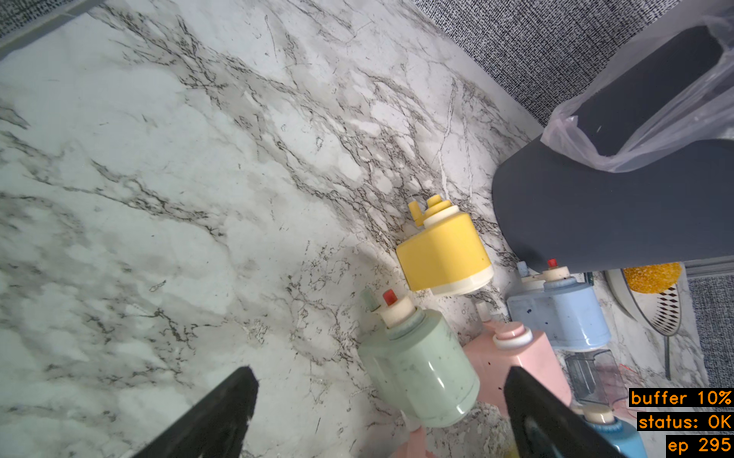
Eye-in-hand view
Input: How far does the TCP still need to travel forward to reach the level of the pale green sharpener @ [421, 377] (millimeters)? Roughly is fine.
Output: About 43mm.
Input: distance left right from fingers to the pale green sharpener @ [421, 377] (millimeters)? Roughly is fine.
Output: Right by 29mm.
